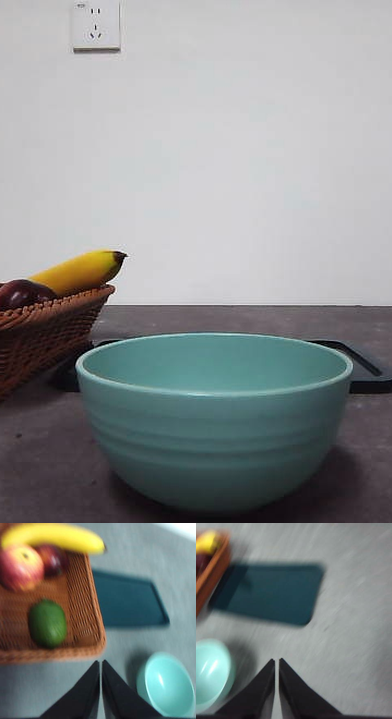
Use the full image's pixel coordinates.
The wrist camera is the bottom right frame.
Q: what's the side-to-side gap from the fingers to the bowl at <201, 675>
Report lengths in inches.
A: 5.9in left.
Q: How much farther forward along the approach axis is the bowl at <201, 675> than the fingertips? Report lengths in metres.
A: Roughly 0.205m.
